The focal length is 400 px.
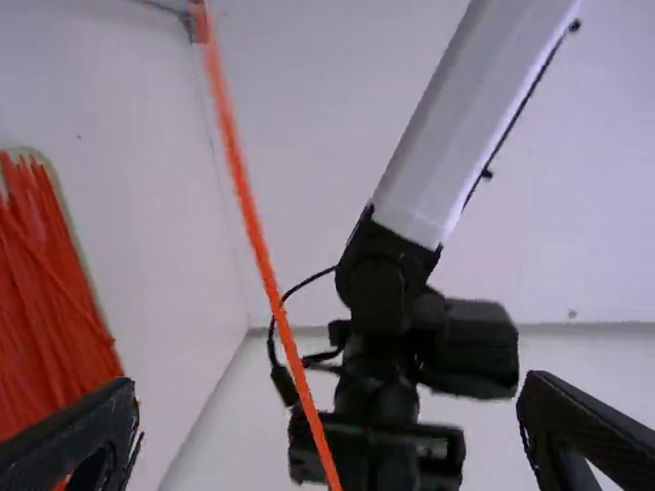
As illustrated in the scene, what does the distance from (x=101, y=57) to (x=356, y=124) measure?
0.421 metres

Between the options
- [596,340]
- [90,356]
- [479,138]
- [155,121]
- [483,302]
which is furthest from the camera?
[596,340]

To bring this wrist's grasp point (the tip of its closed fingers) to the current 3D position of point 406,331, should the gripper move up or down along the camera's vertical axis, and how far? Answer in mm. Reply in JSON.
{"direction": "down", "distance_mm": 22}

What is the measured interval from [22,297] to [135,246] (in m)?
0.190

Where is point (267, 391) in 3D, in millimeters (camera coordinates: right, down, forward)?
(-121, 279, 791)

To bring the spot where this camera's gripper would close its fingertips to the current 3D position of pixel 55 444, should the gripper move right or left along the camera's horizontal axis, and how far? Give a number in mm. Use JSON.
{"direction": "left", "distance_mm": 47}

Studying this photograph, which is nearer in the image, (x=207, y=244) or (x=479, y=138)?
(x=479, y=138)

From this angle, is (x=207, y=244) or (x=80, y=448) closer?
(x=80, y=448)

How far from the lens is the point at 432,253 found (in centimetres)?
26.0

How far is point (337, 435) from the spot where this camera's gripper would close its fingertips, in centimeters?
14.8

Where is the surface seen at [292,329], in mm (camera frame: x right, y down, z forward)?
(-87, 189, 952)

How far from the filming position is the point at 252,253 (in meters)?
0.877

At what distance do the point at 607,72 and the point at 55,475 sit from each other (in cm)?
86.1

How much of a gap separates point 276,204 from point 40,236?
47.7 centimetres

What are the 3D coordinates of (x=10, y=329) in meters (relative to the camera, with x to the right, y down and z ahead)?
(-0.286, 0.072, 0.357)

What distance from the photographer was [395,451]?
0.218 m

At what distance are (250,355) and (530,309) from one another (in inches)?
24.49

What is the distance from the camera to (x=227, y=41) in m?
0.717

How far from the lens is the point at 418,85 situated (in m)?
0.713

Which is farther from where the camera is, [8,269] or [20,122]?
[20,122]

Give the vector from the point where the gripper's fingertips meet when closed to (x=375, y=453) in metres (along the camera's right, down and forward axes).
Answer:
(0.025, 0.076, 0.123)

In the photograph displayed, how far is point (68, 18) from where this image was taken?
0.446 metres

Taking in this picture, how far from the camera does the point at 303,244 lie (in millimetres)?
860

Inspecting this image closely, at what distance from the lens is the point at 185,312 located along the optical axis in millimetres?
680

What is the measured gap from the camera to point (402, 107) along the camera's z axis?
0.731 meters

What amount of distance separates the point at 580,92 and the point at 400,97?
308mm

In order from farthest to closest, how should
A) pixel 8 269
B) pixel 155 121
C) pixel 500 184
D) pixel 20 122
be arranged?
pixel 500 184 > pixel 155 121 > pixel 20 122 > pixel 8 269
